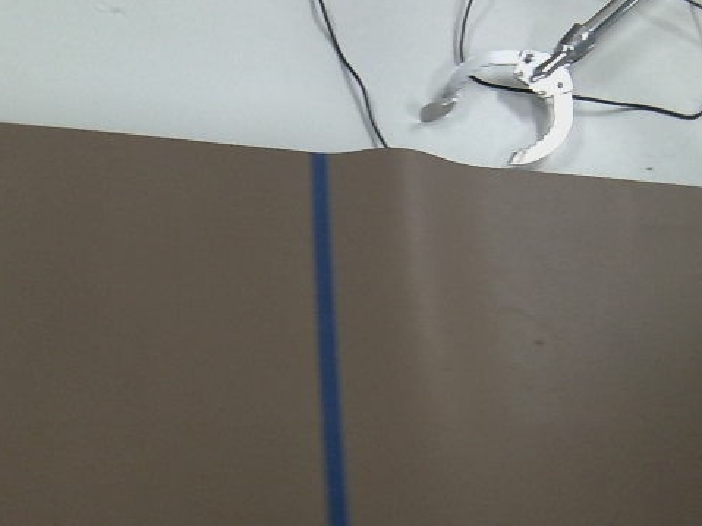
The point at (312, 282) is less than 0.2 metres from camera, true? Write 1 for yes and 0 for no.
0
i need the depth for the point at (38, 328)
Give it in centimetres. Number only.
33.5
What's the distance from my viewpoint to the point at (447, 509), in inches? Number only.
13.1
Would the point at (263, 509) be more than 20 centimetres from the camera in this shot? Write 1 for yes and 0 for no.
1
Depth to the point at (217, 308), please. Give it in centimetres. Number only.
35.7
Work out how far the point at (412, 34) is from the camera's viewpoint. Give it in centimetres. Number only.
61.8
